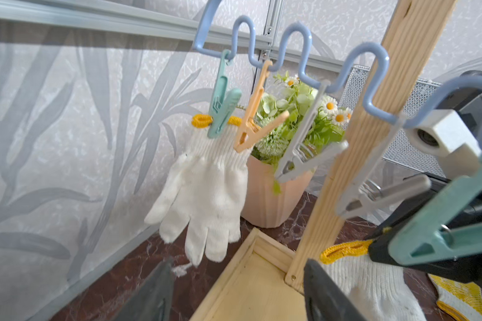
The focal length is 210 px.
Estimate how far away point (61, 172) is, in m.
0.294
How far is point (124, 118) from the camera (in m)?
0.351
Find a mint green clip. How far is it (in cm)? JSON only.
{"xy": [422, 243], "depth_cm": 17.3}
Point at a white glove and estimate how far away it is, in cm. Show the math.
Location: (189, 200)
Endpoints: (171, 168), (243, 205)
Size in pixels = √((243 - 171)² + (205 - 168)²) = 81 px
Actual size ≈ 9.5 cm
Depth = focal length × actual size / size in pixels = 210 × 9.5 / 81 = 24.6 cm
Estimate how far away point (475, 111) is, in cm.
15.7
